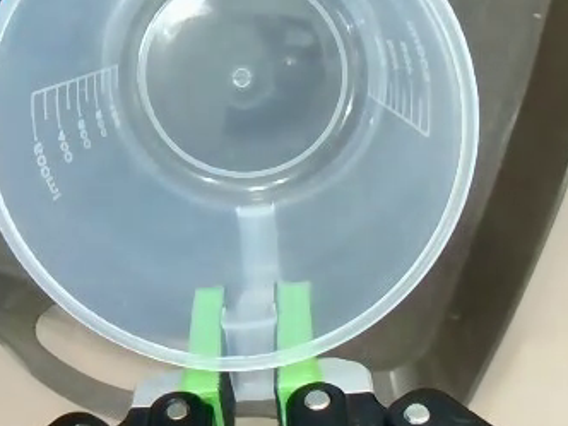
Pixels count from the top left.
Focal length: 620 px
the point at (438,224) camera range (centimeters):
11
the point at (394,269) / the dark tray seen at (555,48) distance (centimeters):
15
real distance the point at (50,33) to the point at (438,224) (centimeters):
9
depth to the dark tray seen at (555,48) (centimeters):
22
proximity winner the point at (546,76) vs the point at (394,269):
point at (394,269)
